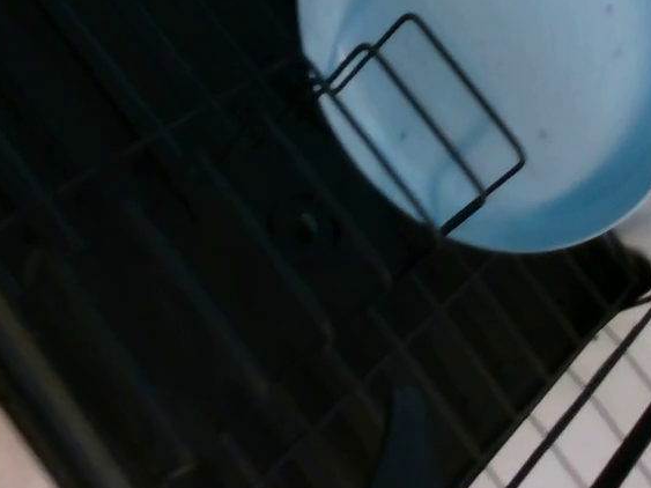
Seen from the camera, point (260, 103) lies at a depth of 0.409 metres.
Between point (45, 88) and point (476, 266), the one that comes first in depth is point (45, 88).
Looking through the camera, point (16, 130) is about 0.344 metres away.
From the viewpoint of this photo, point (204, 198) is 0.377 metres away.
